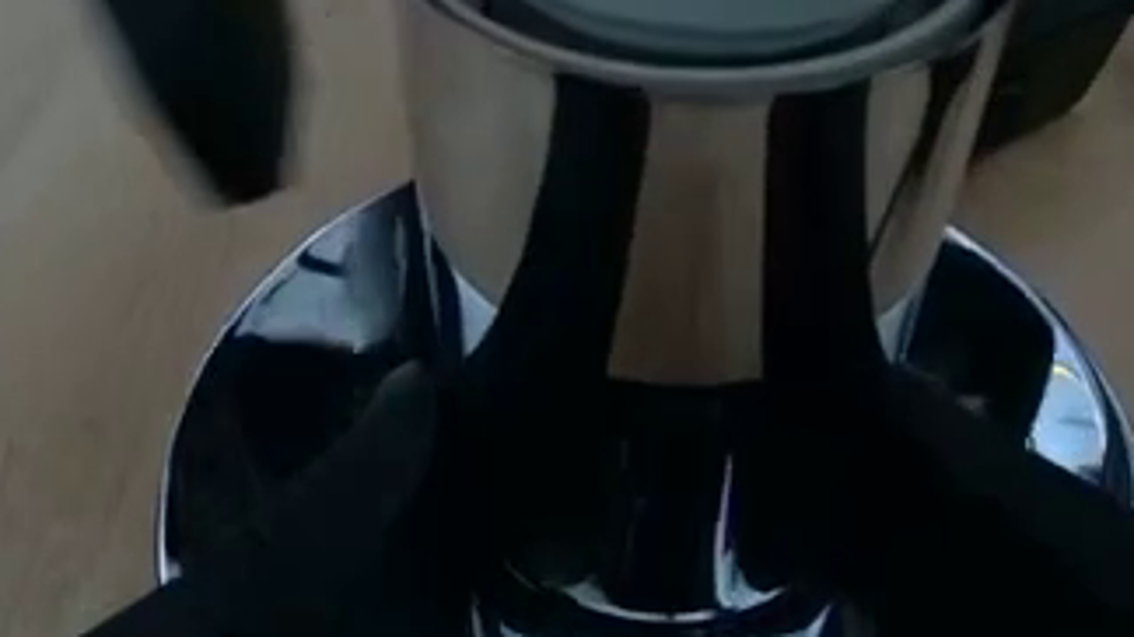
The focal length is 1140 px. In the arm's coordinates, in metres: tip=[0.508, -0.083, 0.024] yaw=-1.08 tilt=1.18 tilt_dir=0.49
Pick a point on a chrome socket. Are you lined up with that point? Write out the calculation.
Chrome socket: at (652, 330)
Spot straight below the gripper: (649, 572)
Error right in the picture ≈ -0.004 m
Error up in the picture ≈ -0.016 m, after correcting for the viewing angle (in raw pixels, the point is above the landing spot)
Picture right, in the arm's axes = (cos(yaw), sin(yaw)) = (cos(-1.08), sin(-1.08)) = (0.471, -0.882)
Picture up, in the arm's axes = (-sin(yaw), cos(yaw)) = (0.882, 0.471)
Move = error right × picture right + error up × picture up = -0.004 × (0.471, -0.882) + (-0.016) × (0.882, 0.471) = (-0.016, -0.004) m
Target = tip + move = (0.508, -0.083) + (-0.016, -0.004) = (0.492, -0.087) m
Length of the move = √((-0.016)² + (-0.004)²) = 0.016 m
Lined up (within 0.02 m)? 0.016 < 0.02, so yes
